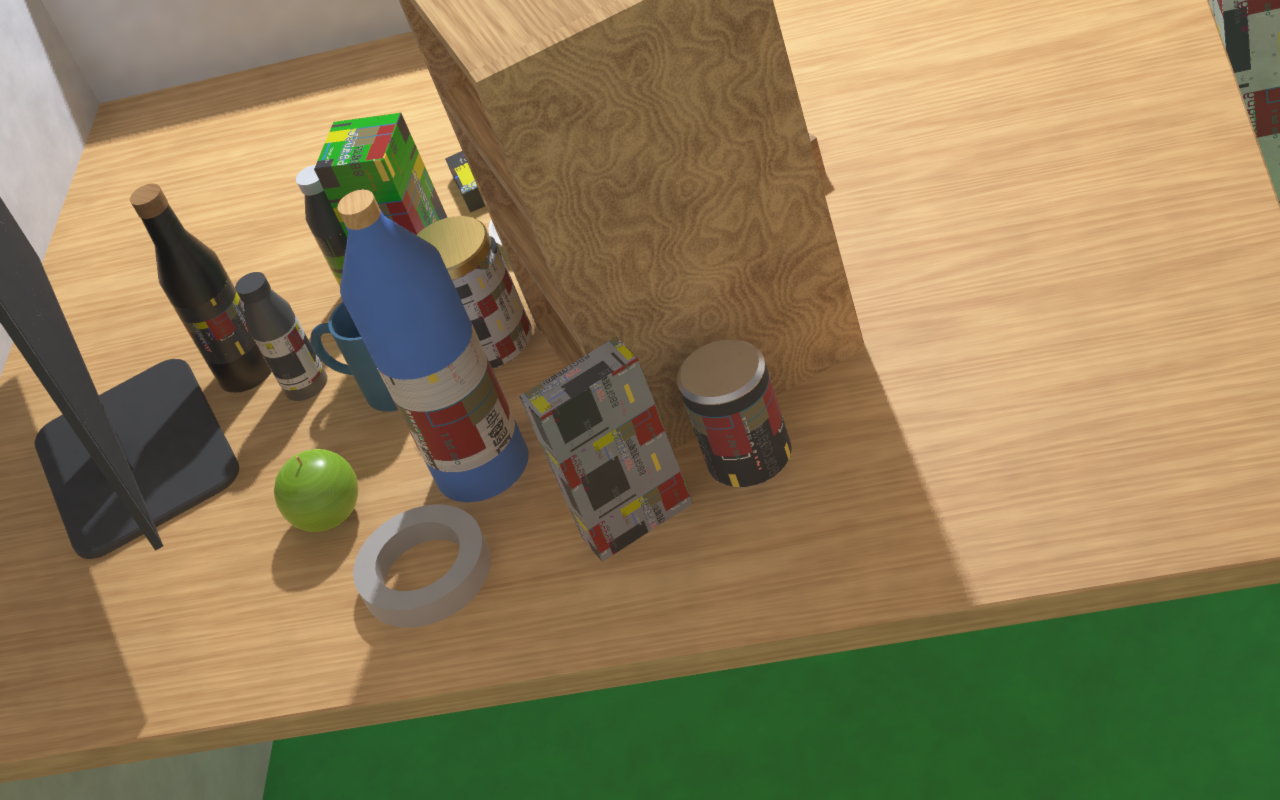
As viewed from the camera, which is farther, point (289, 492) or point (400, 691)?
point (289, 492)

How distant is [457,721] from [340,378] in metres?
0.739

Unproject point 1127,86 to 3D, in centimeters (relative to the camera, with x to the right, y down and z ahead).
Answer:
(47.0, -30.2, 187.0)

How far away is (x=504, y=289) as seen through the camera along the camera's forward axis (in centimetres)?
178.7

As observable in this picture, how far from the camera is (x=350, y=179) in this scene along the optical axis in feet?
5.868

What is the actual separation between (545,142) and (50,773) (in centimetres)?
69.9

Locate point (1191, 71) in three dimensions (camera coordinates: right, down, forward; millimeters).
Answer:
(529, -315, 1860)

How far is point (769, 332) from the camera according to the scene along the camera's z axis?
165.6 centimetres

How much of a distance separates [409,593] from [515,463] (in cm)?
16.1

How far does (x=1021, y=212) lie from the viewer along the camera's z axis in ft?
5.852

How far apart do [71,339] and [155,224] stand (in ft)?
0.502

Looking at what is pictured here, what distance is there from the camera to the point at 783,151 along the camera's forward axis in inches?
61.03

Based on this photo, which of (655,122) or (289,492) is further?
(289,492)

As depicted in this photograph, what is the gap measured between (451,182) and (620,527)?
1.958 ft

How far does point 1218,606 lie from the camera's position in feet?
7.505

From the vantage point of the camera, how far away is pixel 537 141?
1.451 m

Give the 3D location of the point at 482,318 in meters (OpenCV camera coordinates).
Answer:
(-0.145, -0.075, 1.782)

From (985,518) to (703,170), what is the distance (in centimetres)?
35.5

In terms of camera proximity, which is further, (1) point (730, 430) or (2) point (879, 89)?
(2) point (879, 89)

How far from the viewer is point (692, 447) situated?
1685 mm

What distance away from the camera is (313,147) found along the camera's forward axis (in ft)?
7.168

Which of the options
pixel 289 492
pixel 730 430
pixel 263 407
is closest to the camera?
pixel 730 430

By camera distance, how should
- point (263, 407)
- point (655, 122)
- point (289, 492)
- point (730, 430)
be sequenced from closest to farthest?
1. point (655, 122)
2. point (730, 430)
3. point (289, 492)
4. point (263, 407)
